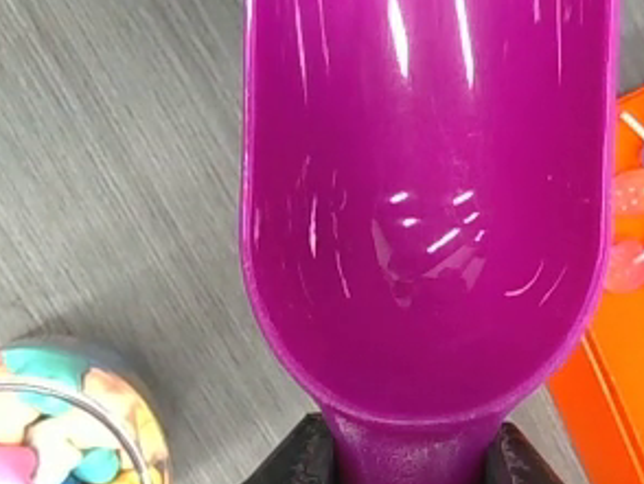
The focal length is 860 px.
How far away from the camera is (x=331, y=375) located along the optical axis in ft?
0.43

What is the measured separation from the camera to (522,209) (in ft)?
0.47

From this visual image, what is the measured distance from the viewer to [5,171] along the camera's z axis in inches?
12.79

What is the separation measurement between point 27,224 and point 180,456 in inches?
3.98

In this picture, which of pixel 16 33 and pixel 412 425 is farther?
pixel 16 33

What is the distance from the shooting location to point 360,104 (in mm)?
158

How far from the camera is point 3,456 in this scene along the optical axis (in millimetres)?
258

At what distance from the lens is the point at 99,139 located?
0.33 meters

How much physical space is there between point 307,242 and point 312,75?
3.1 cm

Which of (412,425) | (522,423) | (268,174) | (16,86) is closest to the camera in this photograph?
(412,425)

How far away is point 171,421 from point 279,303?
206 mm

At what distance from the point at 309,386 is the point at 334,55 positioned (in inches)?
2.43

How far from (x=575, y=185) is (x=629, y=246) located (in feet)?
0.80

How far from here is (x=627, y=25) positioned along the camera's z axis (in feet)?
1.24

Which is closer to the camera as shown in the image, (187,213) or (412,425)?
(412,425)

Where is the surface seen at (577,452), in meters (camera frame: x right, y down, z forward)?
(0.112, 0.092, 0.359)

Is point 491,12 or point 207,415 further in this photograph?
point 207,415

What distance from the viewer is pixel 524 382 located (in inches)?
4.89

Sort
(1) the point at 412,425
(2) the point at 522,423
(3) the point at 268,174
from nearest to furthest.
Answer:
(1) the point at 412,425 < (3) the point at 268,174 < (2) the point at 522,423

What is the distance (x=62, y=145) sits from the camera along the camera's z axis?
329mm

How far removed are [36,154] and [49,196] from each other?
1.5cm

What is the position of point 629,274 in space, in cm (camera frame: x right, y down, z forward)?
(13.4, 1.4, 36.1)

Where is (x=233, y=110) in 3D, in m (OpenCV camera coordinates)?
(-0.033, -0.049, 0.342)
